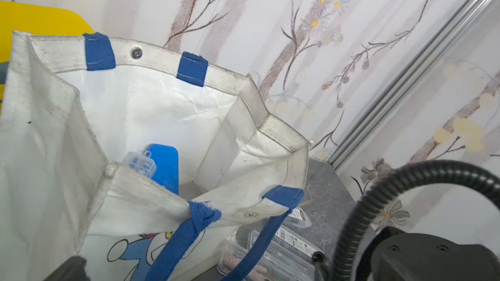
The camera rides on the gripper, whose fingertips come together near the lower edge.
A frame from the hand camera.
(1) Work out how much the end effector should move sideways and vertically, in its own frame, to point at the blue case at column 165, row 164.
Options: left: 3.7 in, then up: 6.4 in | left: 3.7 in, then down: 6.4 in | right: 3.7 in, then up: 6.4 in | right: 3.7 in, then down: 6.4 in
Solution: left: 3.7 in, then down: 6.4 in
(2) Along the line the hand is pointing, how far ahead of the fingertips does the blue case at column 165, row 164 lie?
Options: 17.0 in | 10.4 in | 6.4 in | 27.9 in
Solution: 10.4 in
